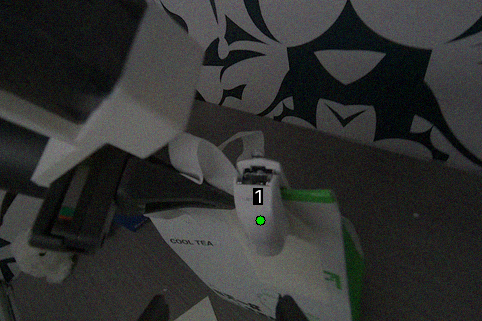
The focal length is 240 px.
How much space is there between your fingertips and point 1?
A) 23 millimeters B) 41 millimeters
B
